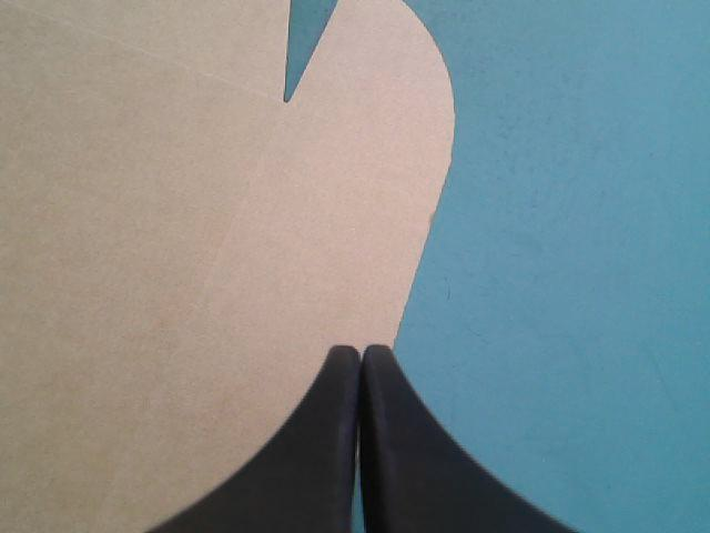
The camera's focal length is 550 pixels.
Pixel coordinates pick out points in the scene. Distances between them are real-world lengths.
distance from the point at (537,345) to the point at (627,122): 15 cm.
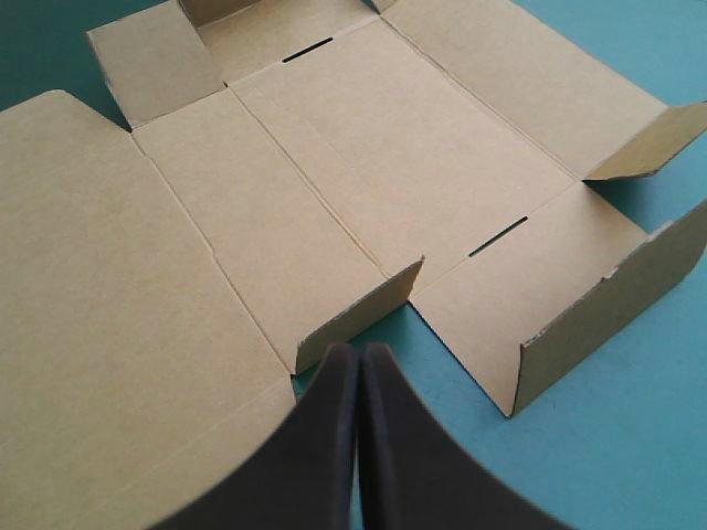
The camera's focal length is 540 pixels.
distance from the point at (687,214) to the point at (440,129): 22 cm.
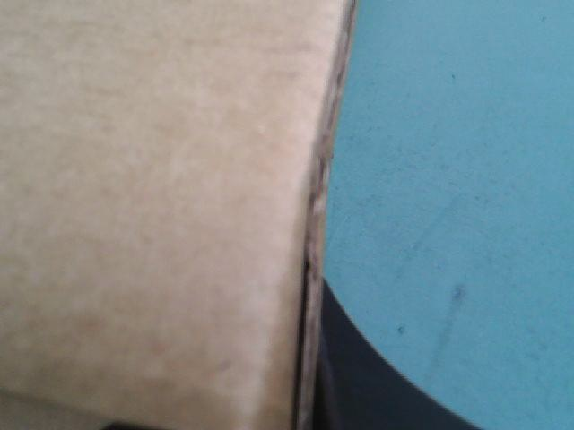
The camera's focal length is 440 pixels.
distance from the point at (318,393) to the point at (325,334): 2 cm.
